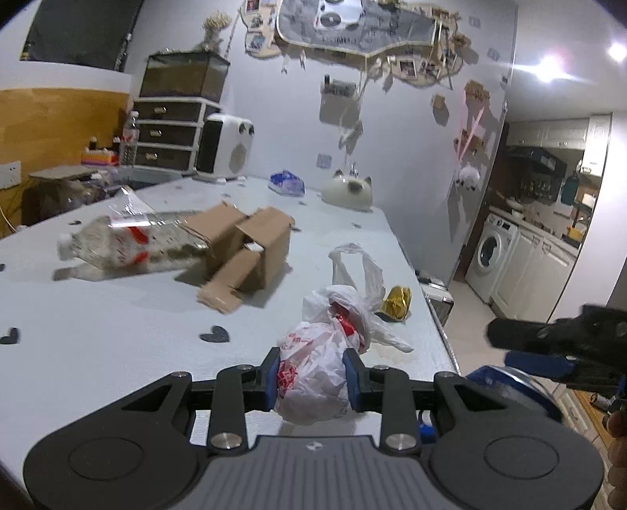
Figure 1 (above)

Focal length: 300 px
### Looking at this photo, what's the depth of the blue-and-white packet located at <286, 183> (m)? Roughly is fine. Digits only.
0.95

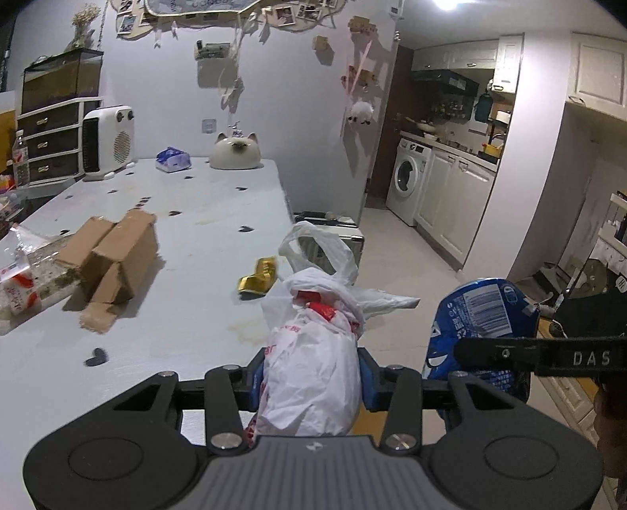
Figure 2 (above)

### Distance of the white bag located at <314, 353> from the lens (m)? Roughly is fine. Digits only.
0.12

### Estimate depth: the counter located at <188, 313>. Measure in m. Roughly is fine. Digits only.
0.32

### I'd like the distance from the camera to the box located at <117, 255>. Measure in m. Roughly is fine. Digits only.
0.28

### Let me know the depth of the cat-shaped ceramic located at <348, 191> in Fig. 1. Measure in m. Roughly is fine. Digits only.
0.96

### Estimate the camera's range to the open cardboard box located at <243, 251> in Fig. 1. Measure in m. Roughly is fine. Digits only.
0.43

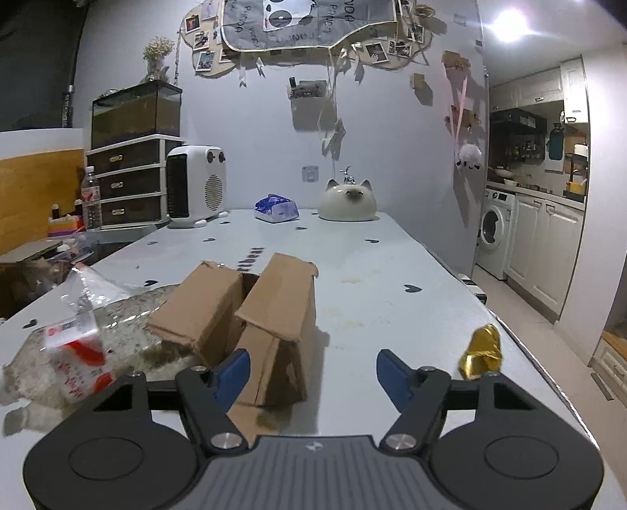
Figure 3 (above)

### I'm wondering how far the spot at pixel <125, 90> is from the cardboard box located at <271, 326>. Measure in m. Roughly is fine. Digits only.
1.05

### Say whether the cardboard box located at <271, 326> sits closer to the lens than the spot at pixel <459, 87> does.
yep

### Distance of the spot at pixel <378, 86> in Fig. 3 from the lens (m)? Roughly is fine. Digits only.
0.91

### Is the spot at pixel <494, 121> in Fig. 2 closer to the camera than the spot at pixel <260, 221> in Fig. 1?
nope

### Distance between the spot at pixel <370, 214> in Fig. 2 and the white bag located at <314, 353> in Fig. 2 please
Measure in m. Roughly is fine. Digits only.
3.03

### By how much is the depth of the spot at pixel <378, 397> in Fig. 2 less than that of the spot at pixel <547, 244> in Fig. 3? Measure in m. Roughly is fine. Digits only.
1.63

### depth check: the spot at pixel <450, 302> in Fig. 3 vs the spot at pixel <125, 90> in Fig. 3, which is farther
spot at pixel <125, 90> in Fig. 3

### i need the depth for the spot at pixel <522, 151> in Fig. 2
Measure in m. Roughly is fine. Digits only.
1.44

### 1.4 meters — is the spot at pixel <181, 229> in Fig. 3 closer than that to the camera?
yep

